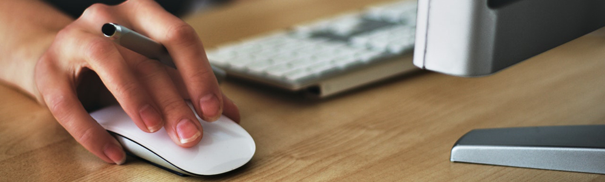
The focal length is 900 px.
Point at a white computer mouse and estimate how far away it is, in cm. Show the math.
Location: (179, 159)
Opposite edges: (90, 114), (252, 155)
Size in pixels = sqrt((252 - 90)**2 + (155 - 114)**2) = 167 px
Real size ~ 9.6 cm
Distance from the camera = focal length * real size / size in pixels = 900 * 9.6 / 167 = 51.7 cm
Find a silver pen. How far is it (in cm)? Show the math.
Location: (146, 46)
Opposite edges: (101, 28), (223, 79)
Size in pixels = sqrt((223 - 101)**2 + (79 - 28)**2) = 132 px
Real size ~ 7.7 cm
Distance from the camera = focal length * real size / size in pixels = 900 * 7.7 / 132 = 52.5 cm
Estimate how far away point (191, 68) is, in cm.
53.7
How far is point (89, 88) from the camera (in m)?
0.592
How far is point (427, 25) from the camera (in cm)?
46.1
